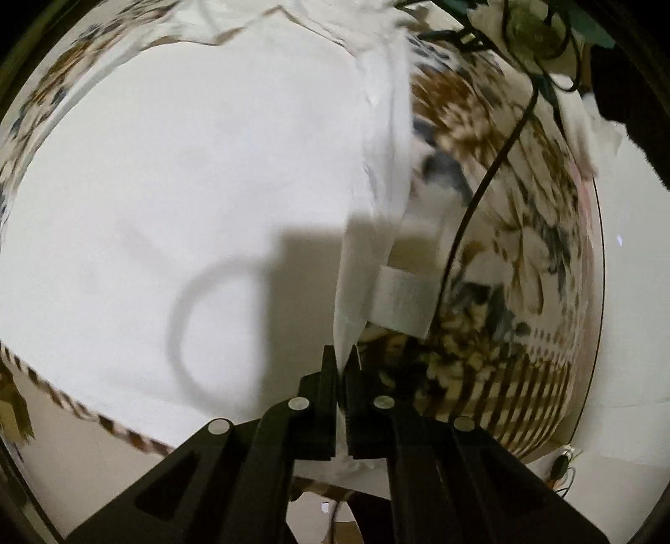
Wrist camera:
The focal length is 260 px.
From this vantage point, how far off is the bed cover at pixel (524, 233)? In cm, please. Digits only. 25.8
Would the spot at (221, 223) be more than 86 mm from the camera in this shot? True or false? True
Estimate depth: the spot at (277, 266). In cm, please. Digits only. 19.8
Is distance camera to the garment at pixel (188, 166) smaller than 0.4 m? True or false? True
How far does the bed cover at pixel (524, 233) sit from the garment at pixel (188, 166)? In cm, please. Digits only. 38.0
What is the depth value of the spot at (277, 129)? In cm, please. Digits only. 20.1
